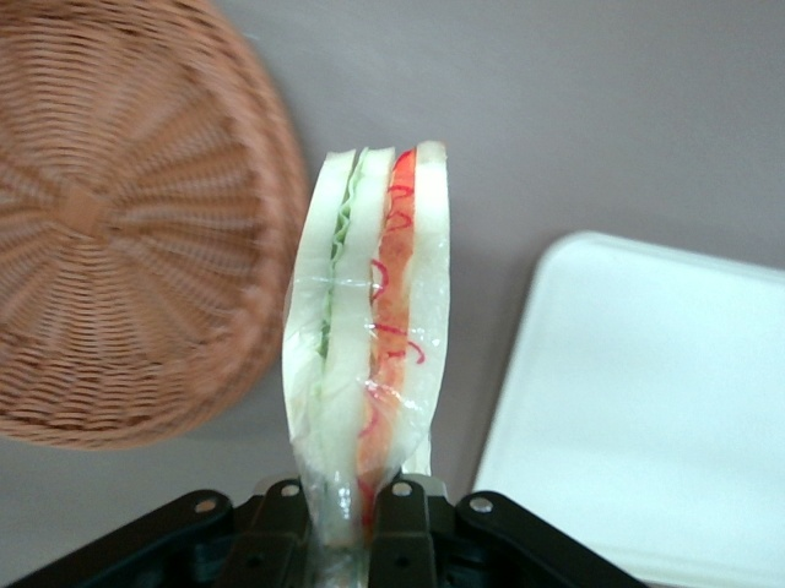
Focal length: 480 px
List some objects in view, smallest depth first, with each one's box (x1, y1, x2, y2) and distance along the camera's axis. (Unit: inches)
brown wicker basket: [0, 0, 305, 448], 11.6 in
white plastic tray: [475, 233, 785, 588], 14.1 in

